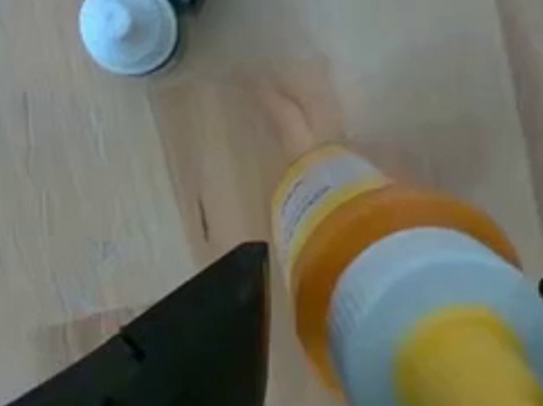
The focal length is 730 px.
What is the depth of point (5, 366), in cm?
17.0
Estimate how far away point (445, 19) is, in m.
0.178
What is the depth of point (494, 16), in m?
0.180
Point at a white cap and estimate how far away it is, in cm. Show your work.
Position in the image: (126, 12)
Opposite edges: (79, 28), (178, 28)
Apparent span = 178 - 79 = 99 px
Actual span ≈ 1.8 cm
Distance from the camera = focal length · actual span / apparent span = 730 · 1.8 / 99 = 13.3 cm
